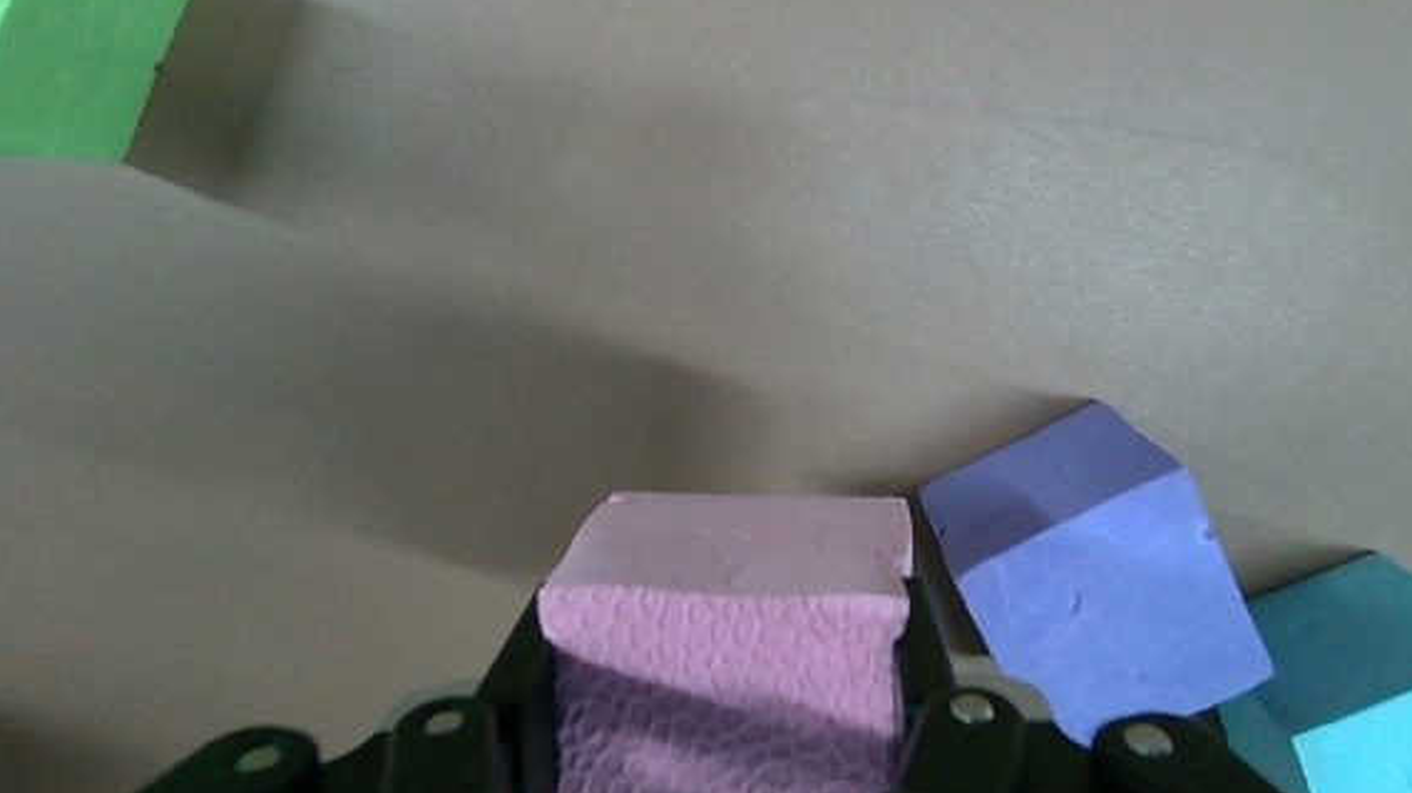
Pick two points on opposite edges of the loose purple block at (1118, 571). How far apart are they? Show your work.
True size ≈ 6.1 cm
Edge pixels: (982, 639), (1211, 526)
Apparent size = √((1211 − 982)² + (639 − 526)²) = 255 px
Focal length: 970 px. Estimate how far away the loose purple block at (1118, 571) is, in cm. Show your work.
Distance = focal length × true size / apparent size = 970 × 6.1 / 255 = 23.2 cm
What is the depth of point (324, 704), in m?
0.281
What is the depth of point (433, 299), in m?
0.269
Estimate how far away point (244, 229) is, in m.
0.265
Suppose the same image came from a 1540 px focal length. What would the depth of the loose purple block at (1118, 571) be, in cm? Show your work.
Distance = focal length × true size / apparent size = 1540 × 6.1 / 255 = 36.8 cm
